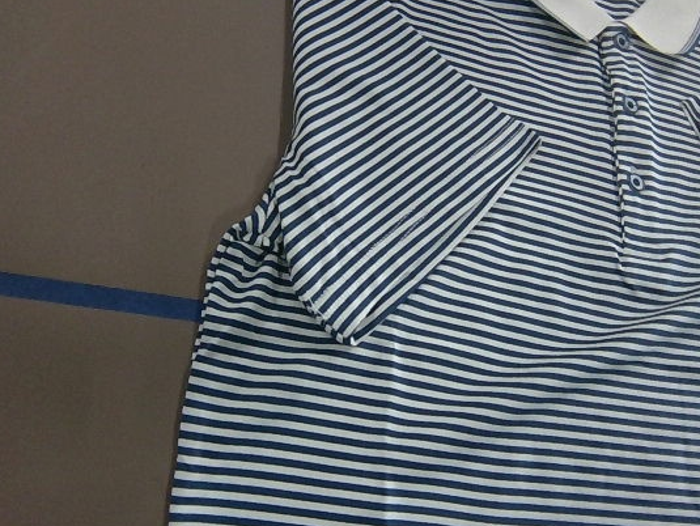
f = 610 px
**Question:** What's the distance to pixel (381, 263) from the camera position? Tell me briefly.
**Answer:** The z-distance from the camera to pixel (381, 263) is 29.0 cm.

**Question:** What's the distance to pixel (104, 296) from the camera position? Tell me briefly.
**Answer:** The z-distance from the camera to pixel (104, 296) is 26.2 cm.

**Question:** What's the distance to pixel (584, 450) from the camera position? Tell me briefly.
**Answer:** The z-distance from the camera to pixel (584, 450) is 28.3 cm.

